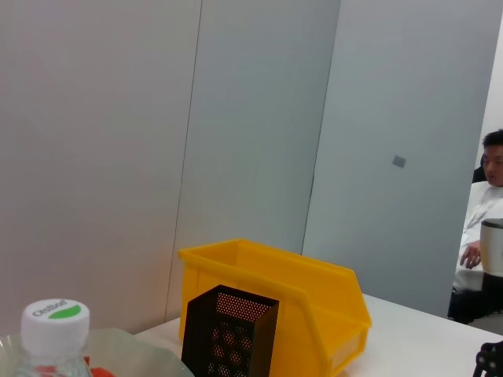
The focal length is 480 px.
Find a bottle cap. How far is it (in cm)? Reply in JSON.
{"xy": [55, 325], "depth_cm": 22.8}
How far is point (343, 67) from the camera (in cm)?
102.8
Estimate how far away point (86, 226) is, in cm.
53.1
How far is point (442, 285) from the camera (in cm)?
113.8
